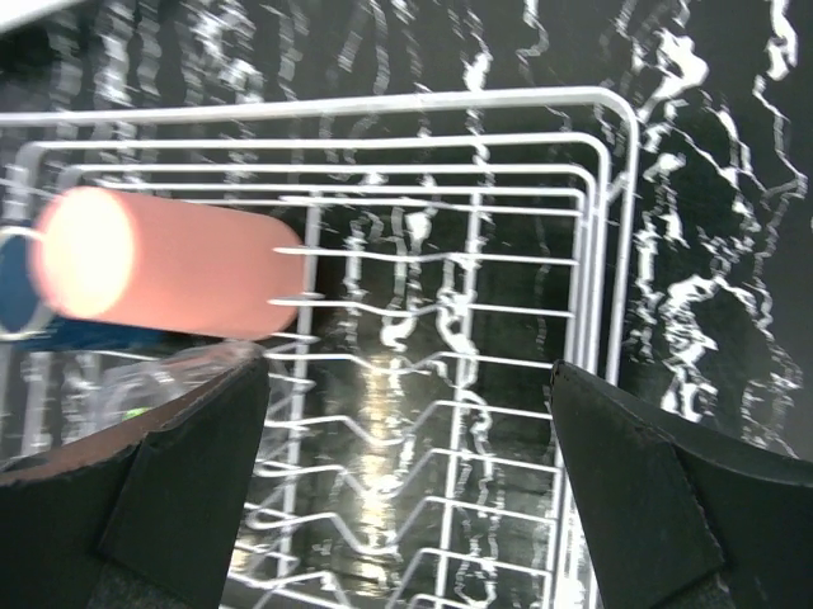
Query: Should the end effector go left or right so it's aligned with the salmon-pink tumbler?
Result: left
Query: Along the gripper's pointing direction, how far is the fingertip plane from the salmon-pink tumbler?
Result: around 7.5 cm
